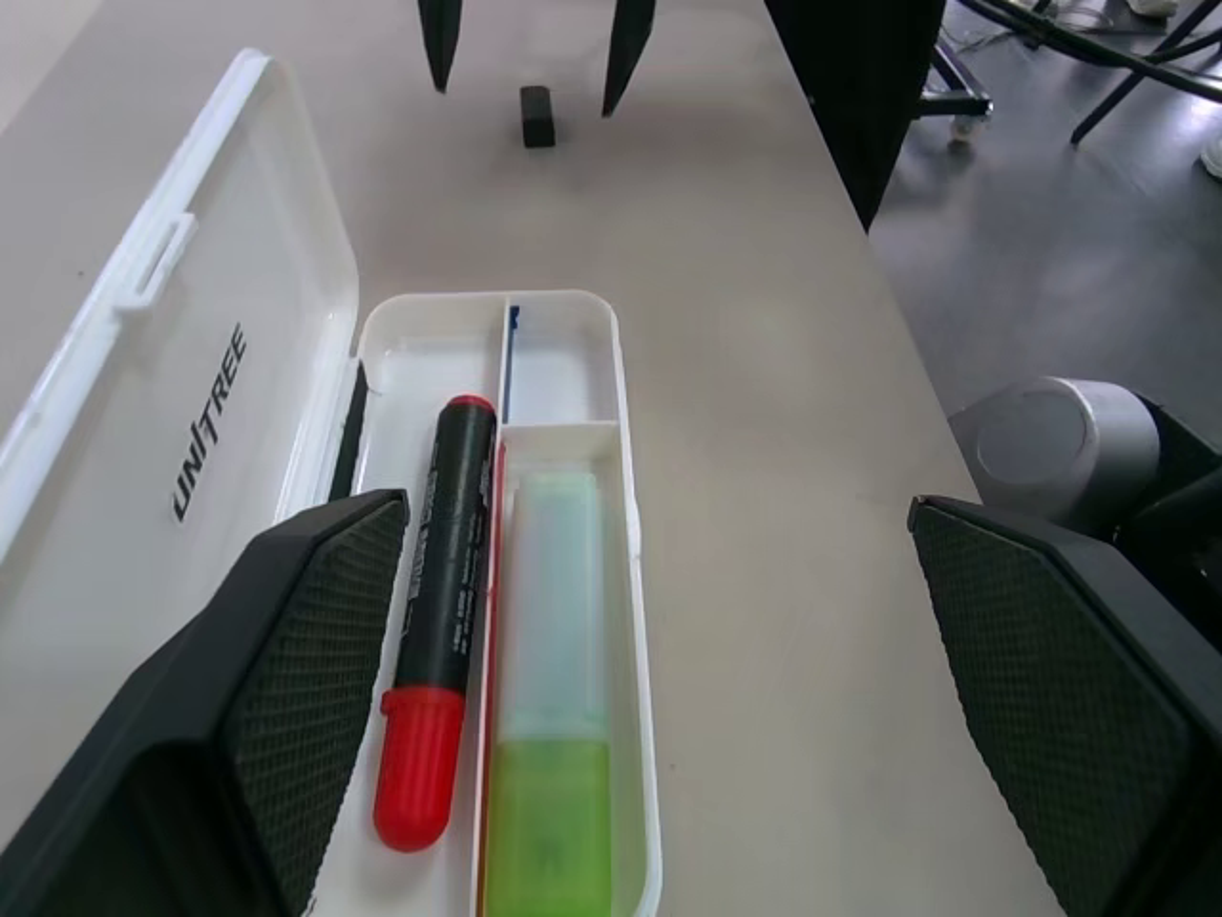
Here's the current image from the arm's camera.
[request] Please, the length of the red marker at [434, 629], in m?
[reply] Roughly 0.12m.
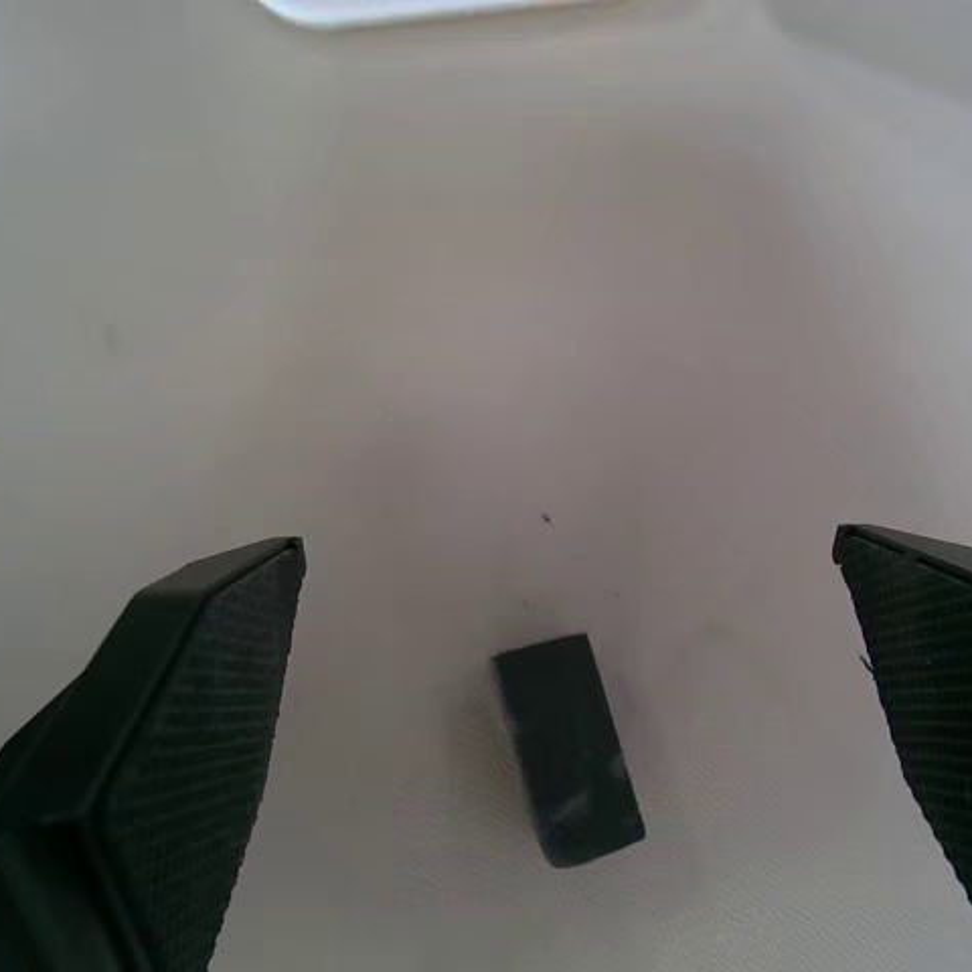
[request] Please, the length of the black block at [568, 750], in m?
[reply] Roughly 0.03m.
